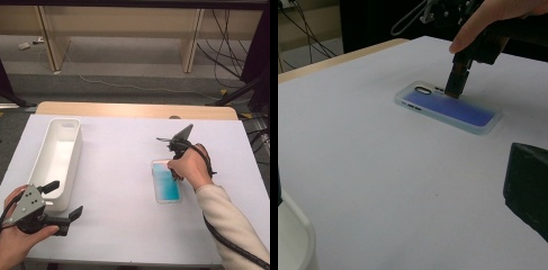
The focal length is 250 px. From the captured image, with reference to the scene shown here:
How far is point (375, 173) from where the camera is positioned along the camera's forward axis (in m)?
0.259

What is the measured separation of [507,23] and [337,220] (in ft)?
0.999

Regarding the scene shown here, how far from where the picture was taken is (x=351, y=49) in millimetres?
1578

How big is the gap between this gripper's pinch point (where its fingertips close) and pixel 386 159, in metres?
0.169

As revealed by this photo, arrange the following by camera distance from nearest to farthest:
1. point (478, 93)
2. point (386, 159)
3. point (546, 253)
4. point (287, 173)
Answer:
point (546, 253) < point (287, 173) < point (386, 159) < point (478, 93)

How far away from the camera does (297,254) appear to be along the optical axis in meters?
0.170

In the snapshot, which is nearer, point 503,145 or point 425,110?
point 503,145

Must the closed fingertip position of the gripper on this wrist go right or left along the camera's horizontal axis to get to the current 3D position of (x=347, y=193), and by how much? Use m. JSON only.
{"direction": "left", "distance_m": 0.055}

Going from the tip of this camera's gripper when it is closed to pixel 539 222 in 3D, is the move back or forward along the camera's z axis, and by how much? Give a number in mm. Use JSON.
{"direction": "back", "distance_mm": 28}

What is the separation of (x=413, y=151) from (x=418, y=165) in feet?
0.084

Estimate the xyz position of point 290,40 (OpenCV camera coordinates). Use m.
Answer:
(-0.861, -0.675, 1.604)

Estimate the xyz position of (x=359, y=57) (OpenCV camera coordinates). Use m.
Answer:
(-0.136, -0.195, 0.603)

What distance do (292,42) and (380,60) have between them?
4.606 feet

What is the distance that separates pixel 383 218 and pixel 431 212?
45mm

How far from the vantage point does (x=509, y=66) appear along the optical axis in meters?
0.558

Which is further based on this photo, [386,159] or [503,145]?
[503,145]

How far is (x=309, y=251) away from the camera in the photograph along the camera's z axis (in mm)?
91

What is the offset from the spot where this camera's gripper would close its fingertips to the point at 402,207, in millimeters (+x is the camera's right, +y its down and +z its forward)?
(-1, 60, 113)

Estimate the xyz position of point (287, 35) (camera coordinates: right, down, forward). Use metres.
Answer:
(-0.870, -0.696, 1.574)

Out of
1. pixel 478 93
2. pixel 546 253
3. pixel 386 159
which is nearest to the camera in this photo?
pixel 546 253

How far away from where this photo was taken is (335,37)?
186.5 cm

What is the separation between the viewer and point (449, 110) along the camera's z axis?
374 millimetres

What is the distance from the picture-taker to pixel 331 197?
226mm

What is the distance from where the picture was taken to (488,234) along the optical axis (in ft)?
0.708

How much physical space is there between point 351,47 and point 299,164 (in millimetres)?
1475

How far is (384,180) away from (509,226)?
119 mm

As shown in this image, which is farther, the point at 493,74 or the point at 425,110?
the point at 493,74
